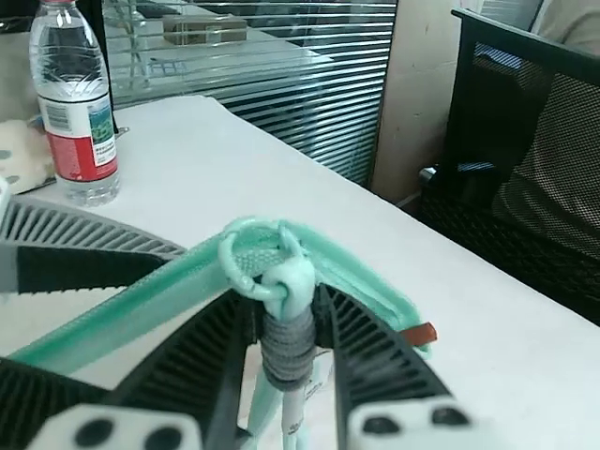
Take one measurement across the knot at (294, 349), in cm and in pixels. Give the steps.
Actual size ~ 1.6 cm
Edges: (261, 352), (315, 348)
Size in the image = sqrt((315 - 261)**2 + (352 - 348)**2) = 54 px
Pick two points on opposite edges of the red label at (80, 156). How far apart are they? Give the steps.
Actual size ~ 4.4 cm
Edges: (78, 180), (83, 138)
Size in the image = sqrt((83 - 78)**2 + (180 - 138)**2) = 42 px
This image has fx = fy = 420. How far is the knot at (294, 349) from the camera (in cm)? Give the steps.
Depth = focal length * actual size / size in the image = 420 * 1.6 / 54 = 12.4 cm
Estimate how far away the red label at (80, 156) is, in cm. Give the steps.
Depth = focal length * actual size / size in the image = 420 * 4.4 / 42 = 44.0 cm
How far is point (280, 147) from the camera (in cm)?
60.9
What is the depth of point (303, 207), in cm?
50.5
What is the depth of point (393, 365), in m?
0.09
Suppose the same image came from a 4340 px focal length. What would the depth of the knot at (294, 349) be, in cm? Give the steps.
Depth = focal length * actual size / size in the image = 4340 * 1.6 / 54 = 128.6 cm
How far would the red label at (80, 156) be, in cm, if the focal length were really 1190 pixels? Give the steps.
Depth = focal length * actual size / size in the image = 1190 * 4.4 / 42 = 124.7 cm
